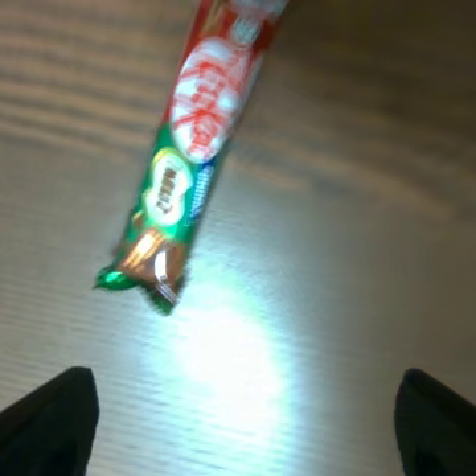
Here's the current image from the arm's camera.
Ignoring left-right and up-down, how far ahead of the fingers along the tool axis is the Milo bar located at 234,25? Approx. 96 mm.
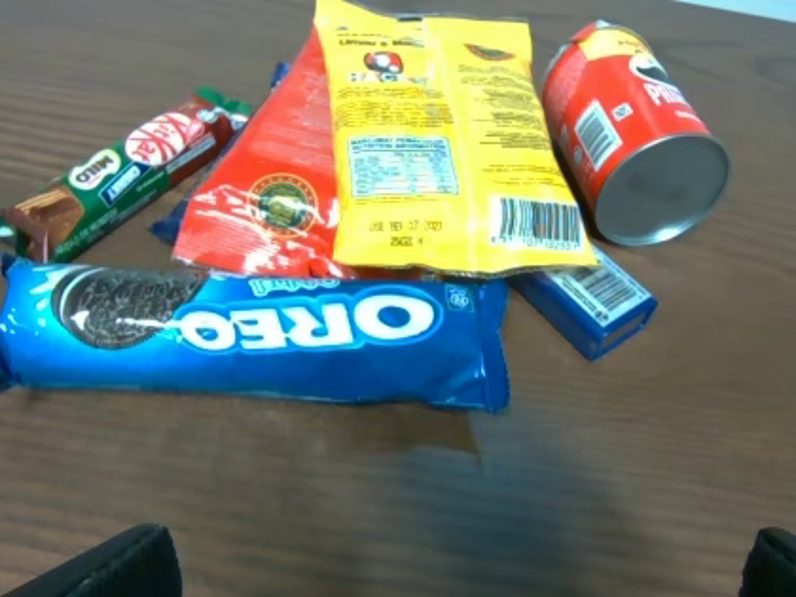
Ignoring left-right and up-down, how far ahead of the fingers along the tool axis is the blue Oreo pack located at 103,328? Approx. 112 mm.
